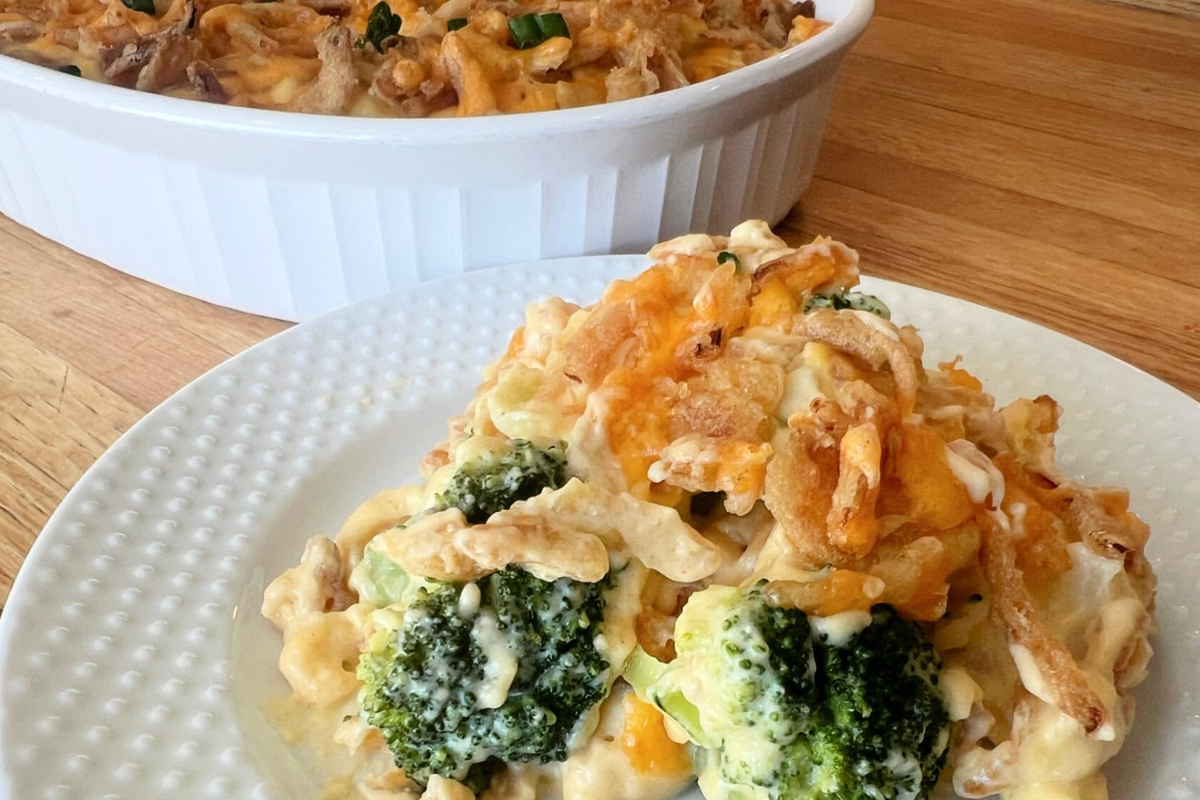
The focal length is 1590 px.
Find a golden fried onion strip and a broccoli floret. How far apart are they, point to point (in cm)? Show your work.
Golden fried onion strip: pixel (1034, 627), depth ~ 28.0 cm
Broccoli floret: pixel (504, 478), depth ~ 30.0 cm
Offset across the image ~ 9.7 cm
Depth offset = 30.0 - 28.0 = 2.0 cm
Total distance = sqrt(offset across the image**2 + depth offset**2) = sqrt(9.7**2 + 2.0**2) = 9.9 cm
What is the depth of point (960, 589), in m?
0.297
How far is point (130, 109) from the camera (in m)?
0.379
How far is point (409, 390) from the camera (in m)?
0.385
